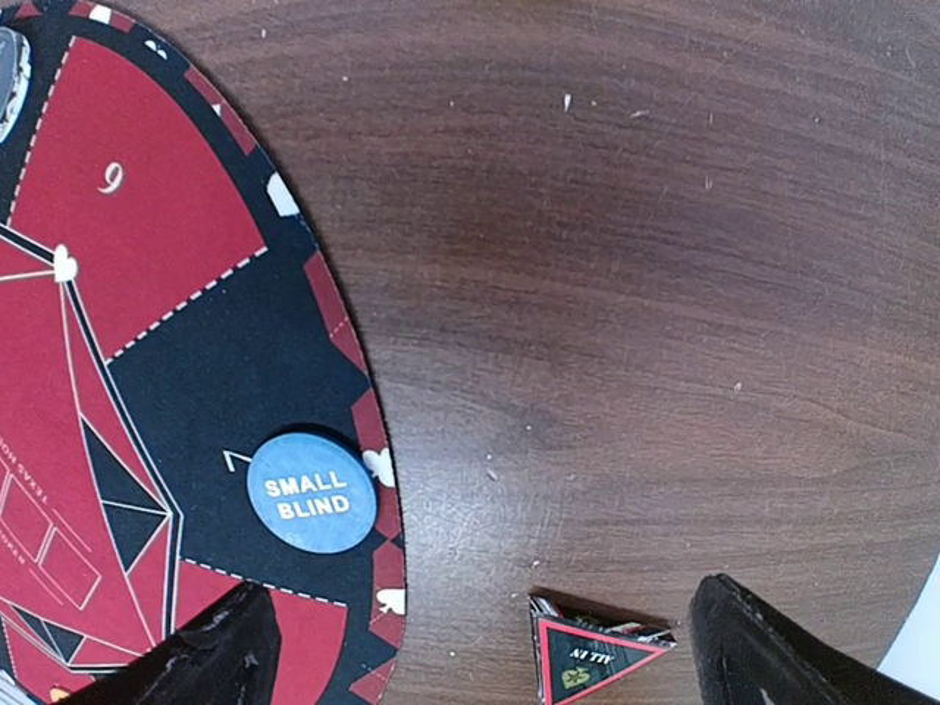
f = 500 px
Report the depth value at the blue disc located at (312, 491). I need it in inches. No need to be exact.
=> ~6 in
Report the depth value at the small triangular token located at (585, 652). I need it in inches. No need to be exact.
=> ~7 in
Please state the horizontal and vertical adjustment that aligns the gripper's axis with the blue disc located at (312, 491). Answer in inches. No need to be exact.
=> Left 2 in / down 1 in
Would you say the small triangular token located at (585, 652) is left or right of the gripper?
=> Right
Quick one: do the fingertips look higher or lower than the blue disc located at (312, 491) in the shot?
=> Lower
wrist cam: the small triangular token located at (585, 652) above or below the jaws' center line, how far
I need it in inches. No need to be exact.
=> Down 4 in
